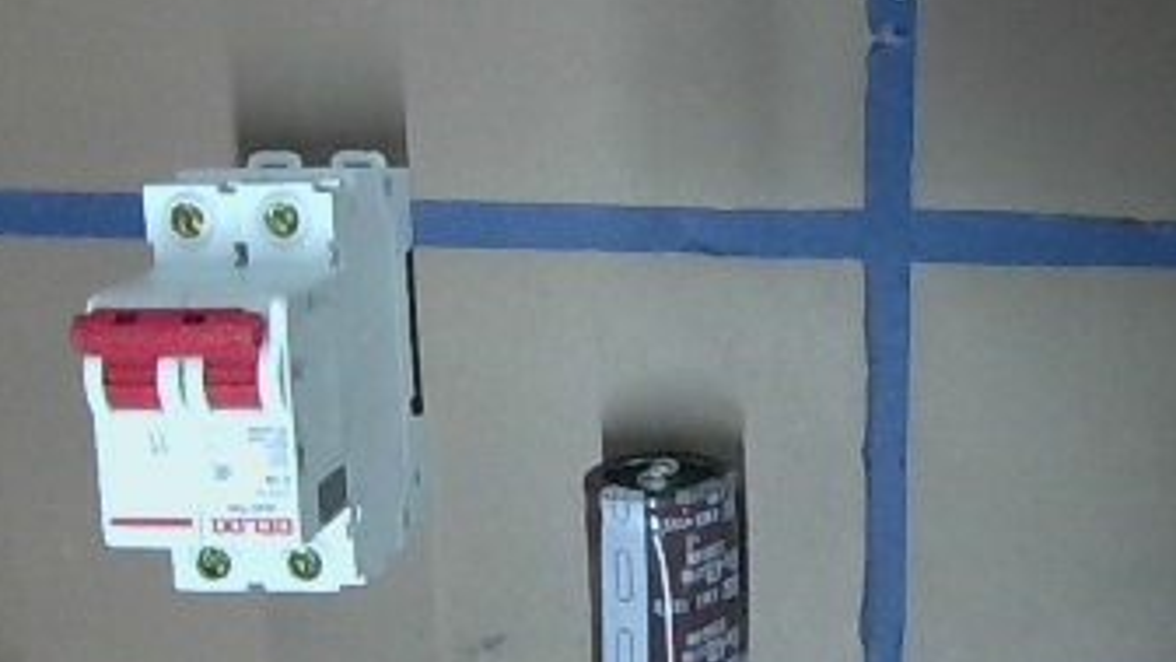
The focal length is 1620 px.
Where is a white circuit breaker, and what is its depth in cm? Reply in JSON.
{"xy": [250, 369], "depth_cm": 27.7}
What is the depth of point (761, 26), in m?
0.331
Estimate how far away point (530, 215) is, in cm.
34.0
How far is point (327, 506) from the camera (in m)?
0.296
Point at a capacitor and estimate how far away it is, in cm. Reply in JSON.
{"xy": [663, 513], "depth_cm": 31.5}
